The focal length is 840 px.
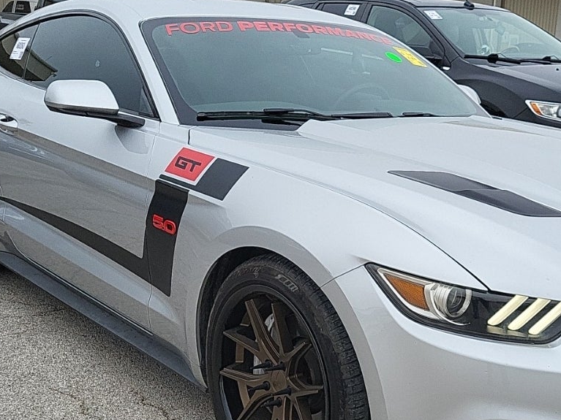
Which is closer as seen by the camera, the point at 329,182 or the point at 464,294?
the point at 464,294

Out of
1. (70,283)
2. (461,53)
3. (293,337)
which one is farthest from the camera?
(461,53)

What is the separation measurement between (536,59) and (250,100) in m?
4.85

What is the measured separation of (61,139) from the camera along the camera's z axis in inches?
136

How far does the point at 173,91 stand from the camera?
310cm

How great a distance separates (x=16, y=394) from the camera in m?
3.19

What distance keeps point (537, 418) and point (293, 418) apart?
0.75m

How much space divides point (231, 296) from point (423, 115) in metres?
1.41

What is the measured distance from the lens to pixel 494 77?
21.6ft

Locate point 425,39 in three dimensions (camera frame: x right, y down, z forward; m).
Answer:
(1.27, -1.49, 7.35)

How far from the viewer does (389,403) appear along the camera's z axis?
2.04 metres

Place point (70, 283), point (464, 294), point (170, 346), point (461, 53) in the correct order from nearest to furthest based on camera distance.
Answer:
point (464, 294)
point (170, 346)
point (70, 283)
point (461, 53)

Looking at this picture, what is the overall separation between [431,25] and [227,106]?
466 centimetres

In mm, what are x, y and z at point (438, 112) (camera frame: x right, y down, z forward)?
(676, -416, 3580)

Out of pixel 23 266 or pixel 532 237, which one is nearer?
pixel 532 237

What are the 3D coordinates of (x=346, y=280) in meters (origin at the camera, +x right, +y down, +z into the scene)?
(0.17, 0.18, 2.12)

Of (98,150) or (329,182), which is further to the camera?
(98,150)

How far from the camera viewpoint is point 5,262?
13.4 feet

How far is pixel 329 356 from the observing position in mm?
2156

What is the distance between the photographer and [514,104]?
20.8 ft

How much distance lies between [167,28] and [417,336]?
190 cm

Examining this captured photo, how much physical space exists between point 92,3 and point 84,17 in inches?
3.2

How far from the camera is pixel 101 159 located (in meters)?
3.17
